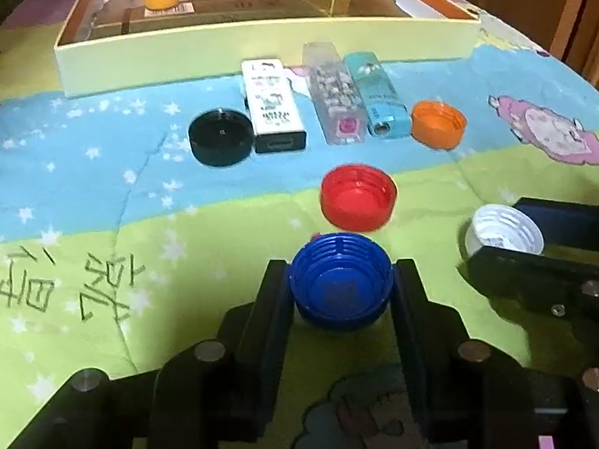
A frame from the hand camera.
1. Sweeping your eyes across the image from right to left, which do you reach first, the blue cap located at (342, 276) or the orange cap located at (436, 123)?
[A] the blue cap
[B] the orange cap
B
2. Seen from the camera, is the motion left or right when the hand shifts sideways from where the blue cap located at (342, 276) is to where the orange cap located at (436, 123) is?
[A] left
[B] right
B
